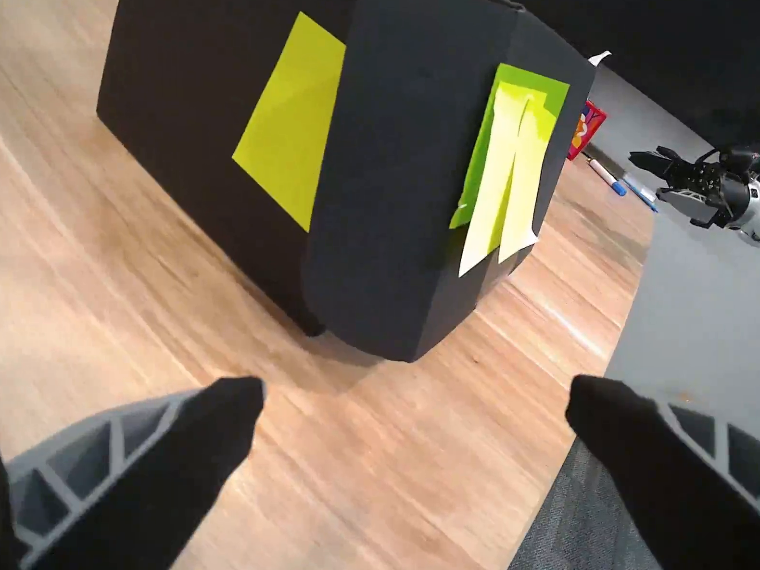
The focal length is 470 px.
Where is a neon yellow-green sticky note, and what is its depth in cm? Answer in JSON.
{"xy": [282, 145], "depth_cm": 20.4}
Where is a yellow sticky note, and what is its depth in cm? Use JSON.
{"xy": [491, 184], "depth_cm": 18.9}
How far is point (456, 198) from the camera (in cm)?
17.8
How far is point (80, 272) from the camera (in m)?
0.194
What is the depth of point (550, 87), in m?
0.228
